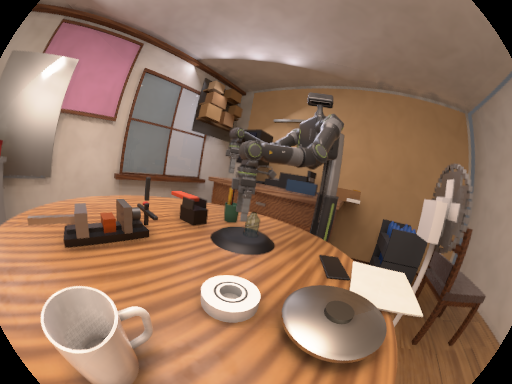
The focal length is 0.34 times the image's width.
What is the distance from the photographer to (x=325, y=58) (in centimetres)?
169.3

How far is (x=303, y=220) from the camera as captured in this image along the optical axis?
1751 millimetres

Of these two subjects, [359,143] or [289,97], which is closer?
[359,143]

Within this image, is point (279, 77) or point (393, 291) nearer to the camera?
point (393, 291)

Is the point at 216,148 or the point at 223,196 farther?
the point at 216,148

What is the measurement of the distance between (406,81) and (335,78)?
1.123m

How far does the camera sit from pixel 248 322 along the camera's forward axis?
0.733 ft

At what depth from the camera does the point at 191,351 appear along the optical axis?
5.72 inches

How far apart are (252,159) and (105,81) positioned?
2204mm

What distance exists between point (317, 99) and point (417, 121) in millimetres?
1986

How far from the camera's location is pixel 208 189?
10.227 ft

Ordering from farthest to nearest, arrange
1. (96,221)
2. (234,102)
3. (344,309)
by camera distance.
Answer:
(234,102) → (96,221) → (344,309)

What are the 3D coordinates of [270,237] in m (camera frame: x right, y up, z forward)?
(0.056, -0.175, 0.653)

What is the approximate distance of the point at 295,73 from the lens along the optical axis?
2.255 m

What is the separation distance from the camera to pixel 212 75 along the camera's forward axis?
8.235 feet

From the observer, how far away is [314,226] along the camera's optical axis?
120.3cm

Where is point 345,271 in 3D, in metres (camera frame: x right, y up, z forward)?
(0.252, -0.224, 0.411)

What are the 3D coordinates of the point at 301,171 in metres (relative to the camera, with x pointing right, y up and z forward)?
(0.688, 0.310, 2.558)

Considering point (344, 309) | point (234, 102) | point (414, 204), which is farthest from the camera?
point (234, 102)

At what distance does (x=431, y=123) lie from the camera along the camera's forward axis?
1.423 meters

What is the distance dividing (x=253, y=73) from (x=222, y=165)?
1809 millimetres

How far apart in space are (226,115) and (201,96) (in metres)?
0.537

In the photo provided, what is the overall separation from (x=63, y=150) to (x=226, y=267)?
2.217 m
